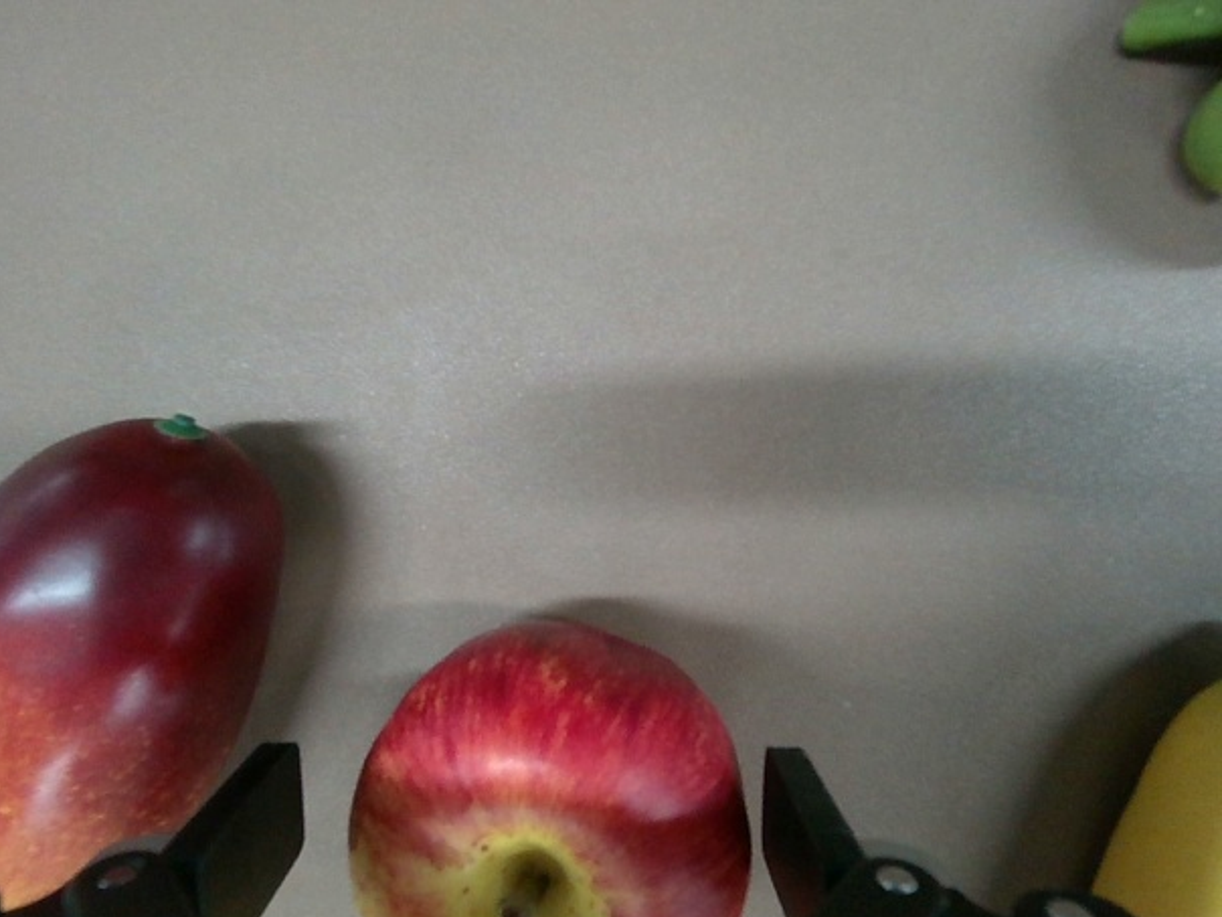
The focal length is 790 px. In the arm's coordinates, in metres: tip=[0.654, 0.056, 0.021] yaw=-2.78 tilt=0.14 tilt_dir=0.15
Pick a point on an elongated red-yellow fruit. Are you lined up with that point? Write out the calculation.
Elongated red-yellow fruit: at (92, 610)
Going straight down, the gripper lands at: (531, 791)
Error right in the image ≈ -0.075 m
Error up in the image ≈ 0.044 m
Image right, in the arm's axes = (cos(yaw), sin(yaw)) = (cos(-2.78), sin(-2.78)) = (-0.935, -0.354)
Image up, in the arm's axes = (-sin(yaw), cos(yaw)) = (0.354, -0.935)
Move = error right × image right + error up × image up = -0.075 × (-0.935, -0.354) + 0.044 × (0.354, -0.935) = (0.086, -0.015) m
Goal = tip + move = (0.654, 0.056) + (0.086, -0.015) = (0.740, 0.041) m
Length of the move = √(0.086² + (-0.015)²) = 0.087 m
Lined up (within 0.02 m)? 0.087 ≥ 0.02, so no
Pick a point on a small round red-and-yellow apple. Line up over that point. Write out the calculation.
Small round red-and-yellow apple: at (551, 796)
Going straight down, the gripper lands at: (531, 791)
Error right in the image ≈ 0.011 m
Error up in the image ≈ 0.016 m
Image right, in the arm's axes = (cos(yaw), sin(yaw)) = (cos(-2.78), sin(-2.78)) = (-0.935, -0.354)
Image up, in the arm's axes = (-sin(yaw), cos(yaw)) = (0.354, -0.935)
Move = error right × image right + error up × image up = 0.011 × (-0.935, -0.354) + 0.016 × (0.354, -0.935) = (-0.005, -0.019) m
Goal = tip + move = (0.654, 0.056) + (-0.005, -0.019) = (0.649, 0.037) m
Length of the move = √((-0.005)² + (-0.019)²) = 0.01965 m
Lined up to begin with (within 0.02 m)? 0.01965 < 0.02, so yes
